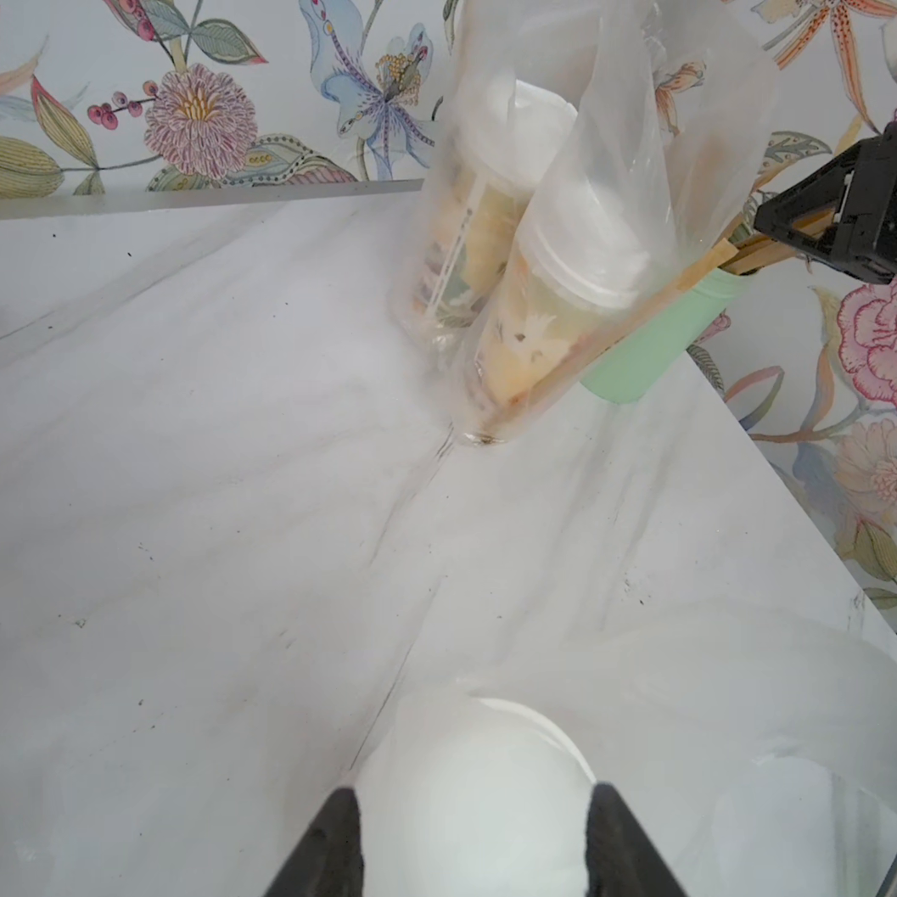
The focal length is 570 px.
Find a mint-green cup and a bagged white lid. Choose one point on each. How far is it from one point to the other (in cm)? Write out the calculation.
Mint-green cup: at (629, 369), depth ≈ 52.0 cm
Bagged white lid: at (578, 242), depth ≈ 31.0 cm
Gap in the image plane ≈ 8.6 cm
Depth gap = 52.0 - 31.0 = 21.0 cm
Straight-line distance = sqrt(gap in the image plane^2 + depth gap^2) = sqrt(8.6^2 + 21.0^2) = 22.7 cm
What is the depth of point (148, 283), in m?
0.416
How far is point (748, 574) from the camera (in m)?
0.528
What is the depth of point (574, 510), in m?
0.478
